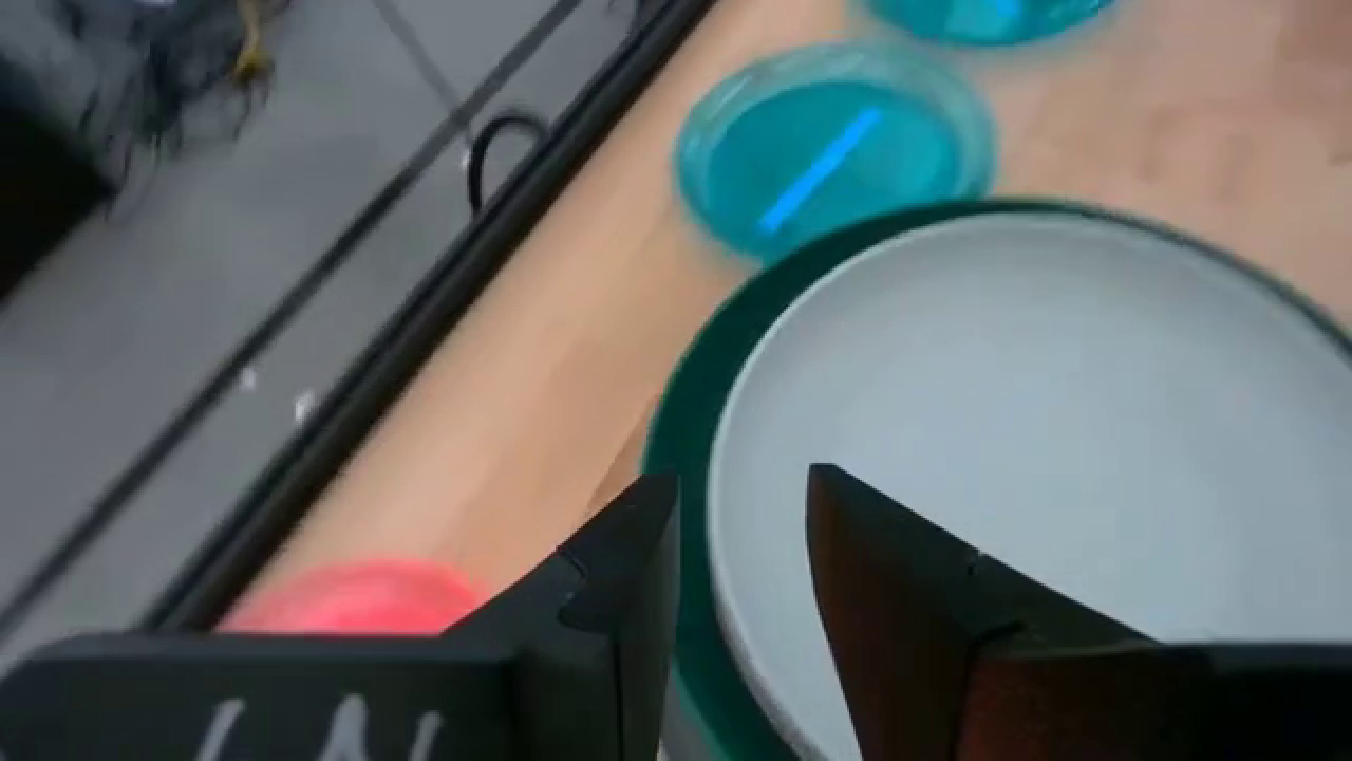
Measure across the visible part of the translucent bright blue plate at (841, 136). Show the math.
Physical span ~ 15.9 cm
Edge pixels: (681, 189), (974, 95)
Apparent span = sqrt((974 - 681)**2 + (189 - 95)**2) = 308 px
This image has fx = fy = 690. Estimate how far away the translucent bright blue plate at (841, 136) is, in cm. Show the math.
Distance from the camera = focal length * physical span / apparent span = 690 * 15.9 / 308 = 35.6 cm
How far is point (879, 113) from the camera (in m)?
0.365
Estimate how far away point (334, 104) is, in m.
1.979
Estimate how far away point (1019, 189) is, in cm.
32.7
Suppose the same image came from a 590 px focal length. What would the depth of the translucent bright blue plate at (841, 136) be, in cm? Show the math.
Distance from the camera = focal length * physical span / apparent span = 590 * 15.9 / 308 = 30.5 cm
